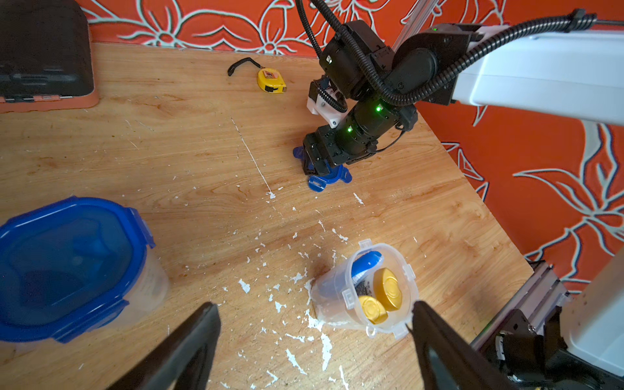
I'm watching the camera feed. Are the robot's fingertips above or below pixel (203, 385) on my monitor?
above
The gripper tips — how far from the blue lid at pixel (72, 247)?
174 mm
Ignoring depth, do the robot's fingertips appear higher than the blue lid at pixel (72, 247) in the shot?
no
